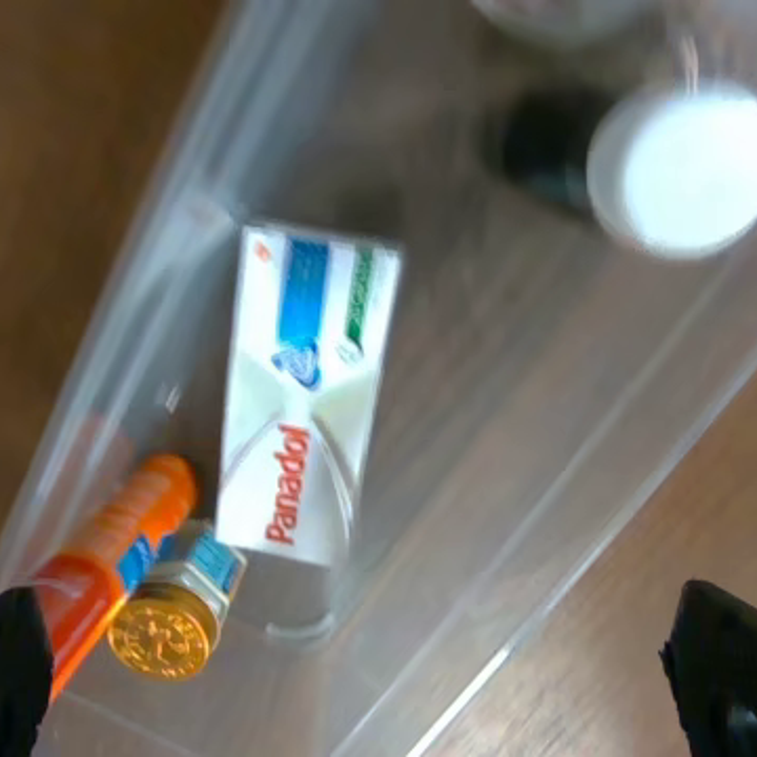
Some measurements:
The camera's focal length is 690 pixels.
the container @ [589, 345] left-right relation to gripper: right
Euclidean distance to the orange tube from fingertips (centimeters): 13.5
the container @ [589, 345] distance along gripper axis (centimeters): 16.1
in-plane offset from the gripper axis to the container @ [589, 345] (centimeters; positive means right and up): (8.3, -2.7)
